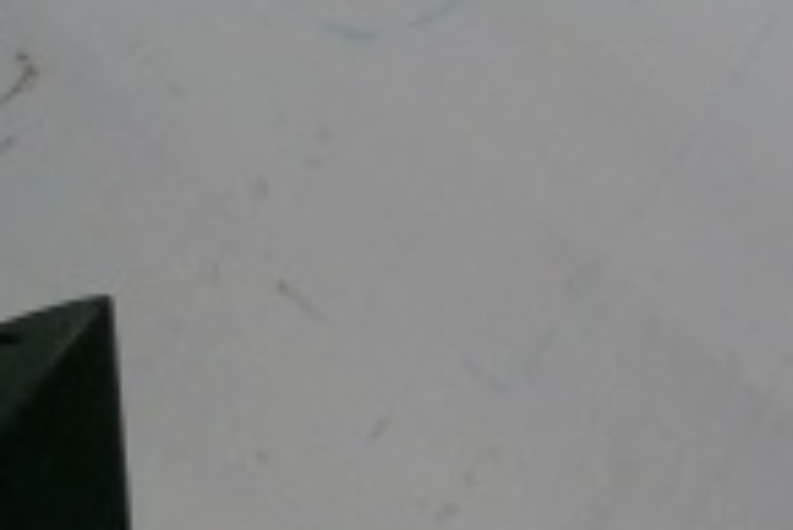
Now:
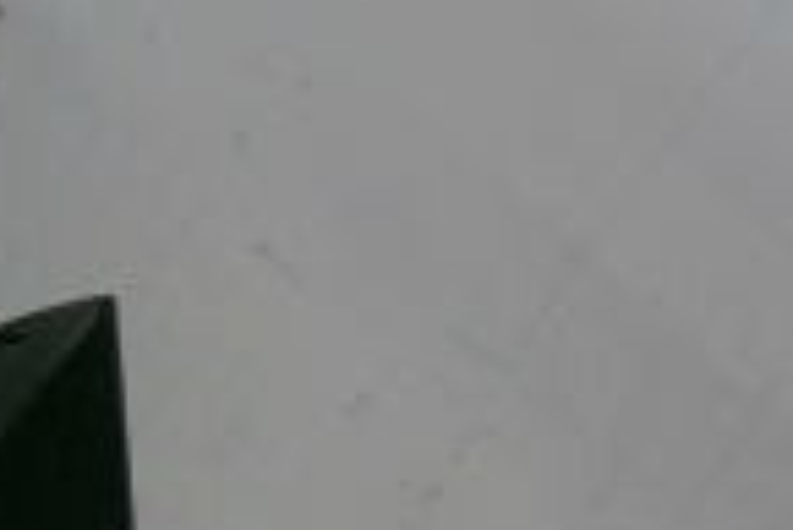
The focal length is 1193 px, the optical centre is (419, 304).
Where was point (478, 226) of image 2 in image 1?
[484, 262]
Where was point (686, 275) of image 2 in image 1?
[678, 304]
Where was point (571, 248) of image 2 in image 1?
[571, 281]
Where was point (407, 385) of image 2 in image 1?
[421, 411]
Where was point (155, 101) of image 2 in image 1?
[181, 152]
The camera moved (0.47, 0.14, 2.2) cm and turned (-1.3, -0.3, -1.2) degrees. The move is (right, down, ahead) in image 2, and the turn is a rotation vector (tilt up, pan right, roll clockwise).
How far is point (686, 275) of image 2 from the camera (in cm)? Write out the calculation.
Same point in image 1: (678, 304)
Lens distortion: small
Without the rotation = (678, 304) rotated by (1.3, 0.3, 1.2) degrees = (685, 282)
Parallax in y = 282 - 275 = 7 px, too small to triangulate
Estimated depth: about 28.9 cm
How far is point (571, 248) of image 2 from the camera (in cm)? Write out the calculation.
Same point in image 1: (571, 281)
Lens distortion: small
Without the rotation = (571, 281) rotated by (1.3, 0.3, 1.2) degrees = (578, 257)
Parallax in y = 257 - 248 = 9 px, too small to triangulate
Estimated depth: about 29.0 cm
